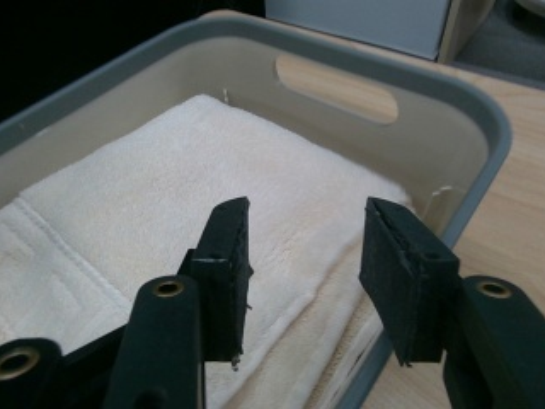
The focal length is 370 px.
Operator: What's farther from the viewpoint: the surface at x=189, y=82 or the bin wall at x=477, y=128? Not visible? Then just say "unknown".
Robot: The surface at x=189, y=82
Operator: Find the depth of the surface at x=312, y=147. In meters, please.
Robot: 0.188 m
